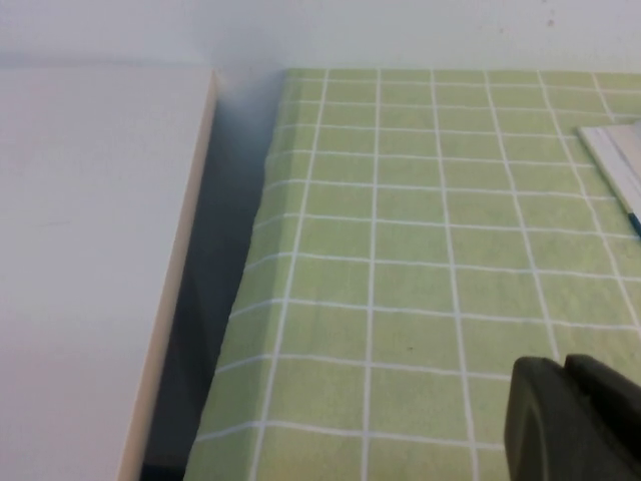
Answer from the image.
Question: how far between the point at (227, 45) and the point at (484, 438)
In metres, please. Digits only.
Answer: 0.445

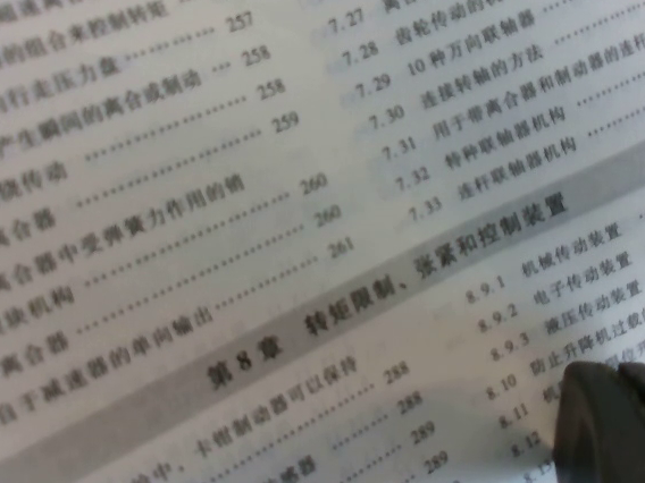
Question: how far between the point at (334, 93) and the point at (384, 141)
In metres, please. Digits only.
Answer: 0.012

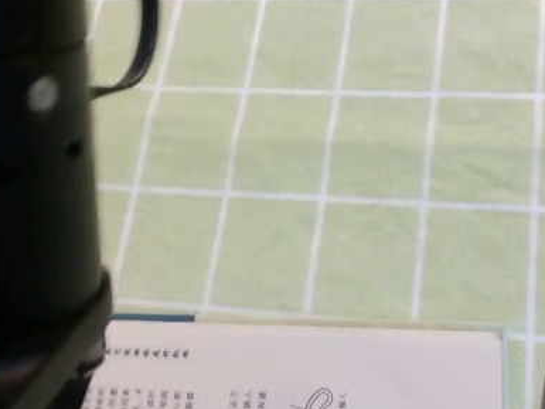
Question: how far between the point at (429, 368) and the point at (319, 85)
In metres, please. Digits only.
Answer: 0.145

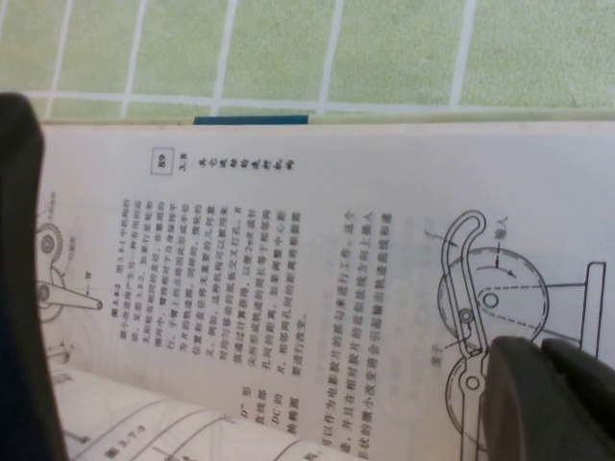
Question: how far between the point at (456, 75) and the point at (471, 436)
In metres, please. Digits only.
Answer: 0.105

